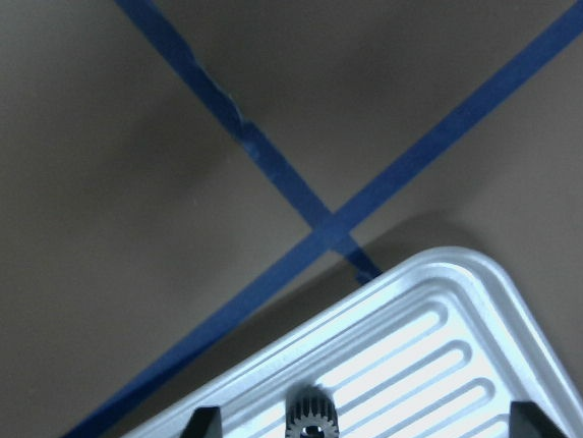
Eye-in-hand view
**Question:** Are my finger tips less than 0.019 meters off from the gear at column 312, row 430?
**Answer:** Nope

